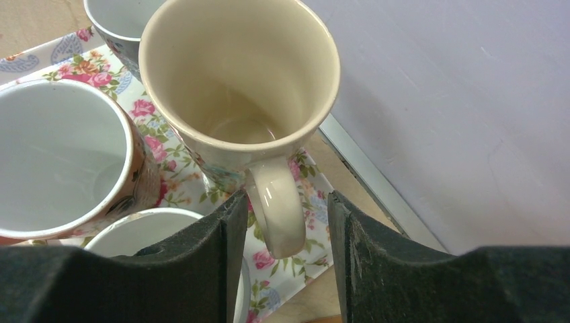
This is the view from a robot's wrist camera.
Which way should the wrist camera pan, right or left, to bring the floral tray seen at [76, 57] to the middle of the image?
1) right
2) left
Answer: 2
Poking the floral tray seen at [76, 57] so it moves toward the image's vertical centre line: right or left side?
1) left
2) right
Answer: 1
